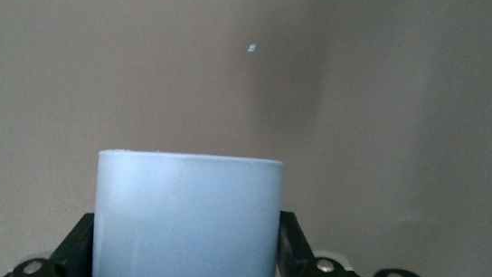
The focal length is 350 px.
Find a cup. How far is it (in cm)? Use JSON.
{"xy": [187, 223], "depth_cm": 11.2}
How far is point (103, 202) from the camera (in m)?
0.124
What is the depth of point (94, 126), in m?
0.375
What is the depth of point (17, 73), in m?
0.368
